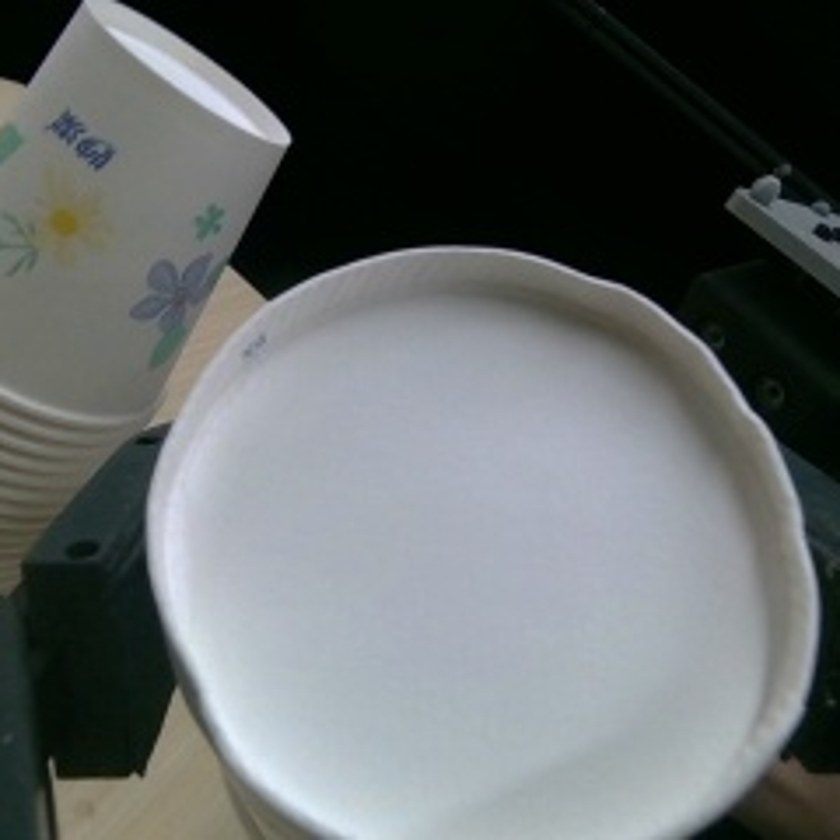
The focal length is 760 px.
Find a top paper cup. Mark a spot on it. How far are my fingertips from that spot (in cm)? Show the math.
Where the fingertips would meet: at (432, 470), depth ~ 11.4 cm
Top paper cup: at (64, 271), depth ~ 16.5 cm
Forward = object depth - fingertip depth = 16.5 - 11.4 = 5.1 cm
Right of the fingertips ~ -7.6 cm
Down from the fingertips ~ -4.0 cm
Distance = sqrt(forward**2 + right**2 + down**2) = sqrt(5.1**2 + (-7.6)**2 + (-4.0)**2) = 10.0 cm
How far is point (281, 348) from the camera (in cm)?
8.4
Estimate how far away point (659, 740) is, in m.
0.064
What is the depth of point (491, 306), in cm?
8.7
